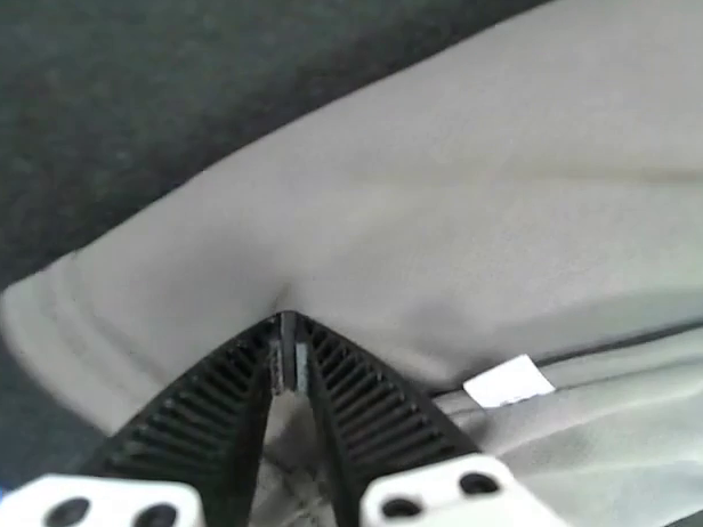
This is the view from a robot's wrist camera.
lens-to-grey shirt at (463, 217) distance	14.1 centimeters
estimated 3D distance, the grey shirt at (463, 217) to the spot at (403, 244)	1.8 centimeters
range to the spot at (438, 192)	13.9 centimeters
